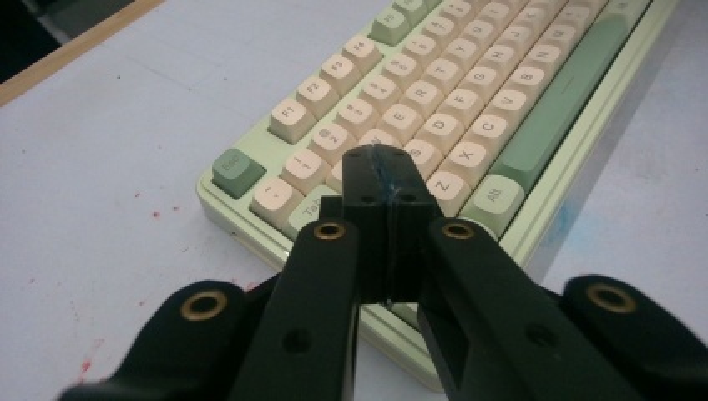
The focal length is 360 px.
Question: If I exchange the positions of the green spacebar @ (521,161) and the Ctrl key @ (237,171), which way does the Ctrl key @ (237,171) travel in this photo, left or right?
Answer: Right.

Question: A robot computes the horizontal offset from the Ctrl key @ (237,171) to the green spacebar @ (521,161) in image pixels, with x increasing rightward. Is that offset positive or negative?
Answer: Positive.

